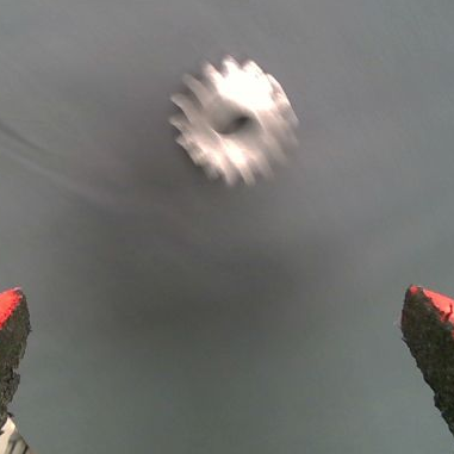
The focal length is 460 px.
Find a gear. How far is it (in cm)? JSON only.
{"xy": [235, 122], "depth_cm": 17.6}
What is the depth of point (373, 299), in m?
0.220
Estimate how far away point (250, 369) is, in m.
0.237
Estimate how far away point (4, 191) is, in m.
0.202
